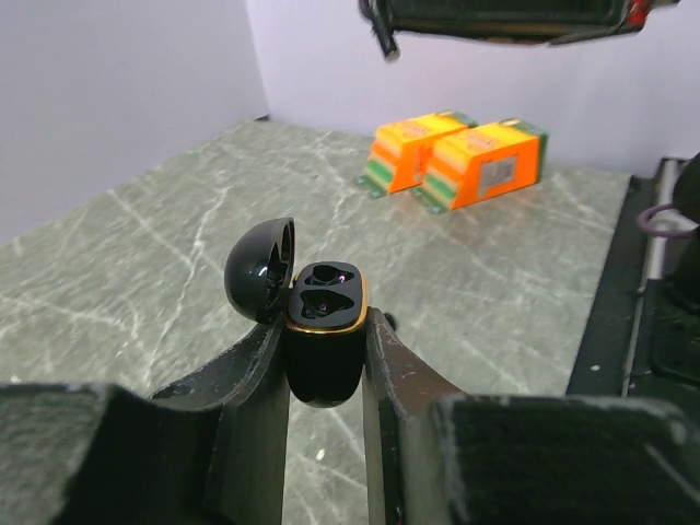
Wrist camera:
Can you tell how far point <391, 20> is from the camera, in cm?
15.1 cm
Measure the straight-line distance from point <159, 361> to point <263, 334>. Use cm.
32.3 cm
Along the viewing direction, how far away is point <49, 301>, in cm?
47.8 cm
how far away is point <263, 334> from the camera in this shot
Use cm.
11.2 cm
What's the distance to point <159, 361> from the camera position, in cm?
38.9 cm
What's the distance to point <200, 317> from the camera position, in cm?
42.9 cm
